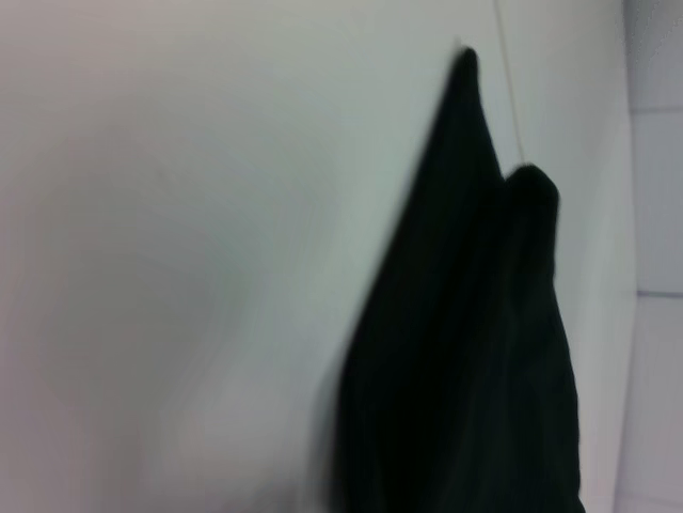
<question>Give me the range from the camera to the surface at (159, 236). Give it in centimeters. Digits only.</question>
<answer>13.3</answer>
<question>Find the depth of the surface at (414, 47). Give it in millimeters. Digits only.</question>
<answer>250</answer>
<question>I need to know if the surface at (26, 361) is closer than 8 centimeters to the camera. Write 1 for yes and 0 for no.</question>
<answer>0</answer>
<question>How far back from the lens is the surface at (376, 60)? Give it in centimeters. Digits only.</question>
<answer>22.1</answer>
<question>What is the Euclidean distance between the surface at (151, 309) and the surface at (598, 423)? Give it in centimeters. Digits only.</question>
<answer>75.4</answer>
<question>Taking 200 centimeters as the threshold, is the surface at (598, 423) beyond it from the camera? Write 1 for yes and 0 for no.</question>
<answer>0</answer>
